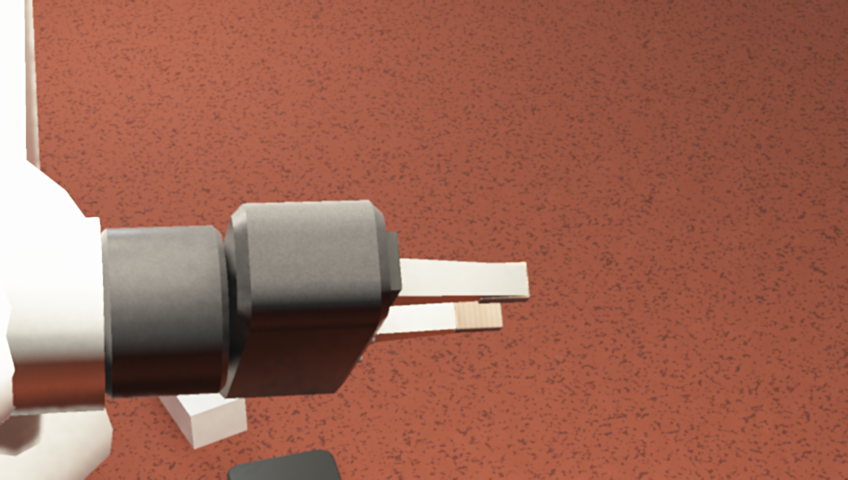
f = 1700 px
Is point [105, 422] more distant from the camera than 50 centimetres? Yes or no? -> Yes
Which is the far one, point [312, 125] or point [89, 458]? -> Point [312, 125]
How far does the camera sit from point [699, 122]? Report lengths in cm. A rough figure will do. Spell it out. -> One hundred fifty-eight centimetres
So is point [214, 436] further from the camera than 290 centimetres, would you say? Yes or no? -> No
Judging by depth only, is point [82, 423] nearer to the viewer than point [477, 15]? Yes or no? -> Yes
